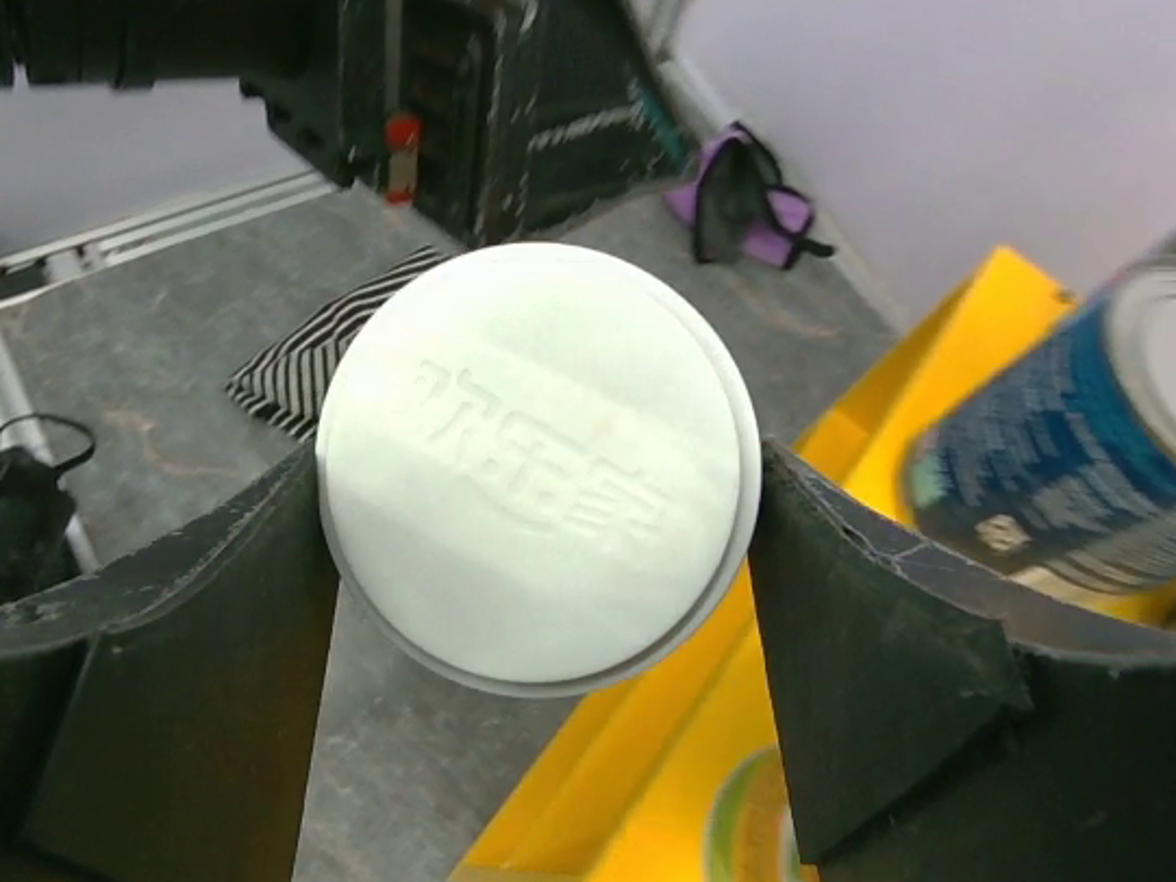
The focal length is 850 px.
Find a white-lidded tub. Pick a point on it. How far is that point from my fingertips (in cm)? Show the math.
Where the fingertips would meet: pixel (545, 466), depth ≈ 14.9 cm
White-lidded tub: pixel (535, 465), depth ≈ 12.0 cm
Forward = object depth - fingertip depth = 12.0 - 14.9 = -2.9 cm
Right of the fingertips ≈ -0.1 cm
Down from the fingertips ≈ -0.3 cm
Straight-line distance = √(forward² + right² + down²) = √((-2.9)² + (-0.1)² + (-0.3)²) = 2.9 cm
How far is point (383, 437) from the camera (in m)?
0.12
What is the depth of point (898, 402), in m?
0.35
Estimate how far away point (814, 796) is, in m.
0.11
